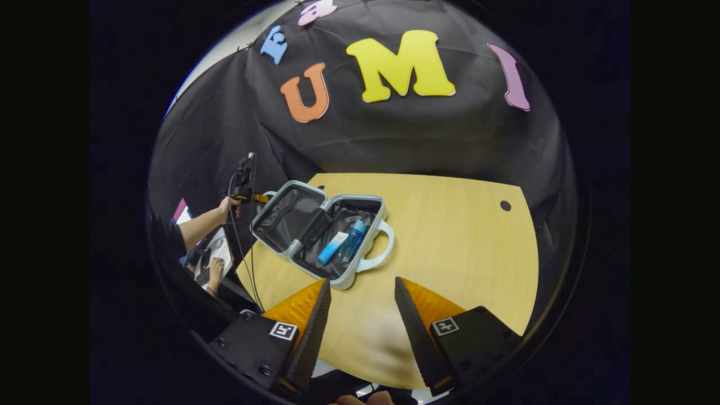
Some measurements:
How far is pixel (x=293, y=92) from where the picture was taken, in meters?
0.621 m.
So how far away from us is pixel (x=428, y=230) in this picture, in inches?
About 20.4 in.
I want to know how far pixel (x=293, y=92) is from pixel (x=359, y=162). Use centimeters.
Best guess: 51.9 cm.
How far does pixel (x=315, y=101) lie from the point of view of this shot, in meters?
Roughly 0.664 m.
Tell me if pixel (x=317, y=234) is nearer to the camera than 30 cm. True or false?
false
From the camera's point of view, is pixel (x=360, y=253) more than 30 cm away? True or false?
true
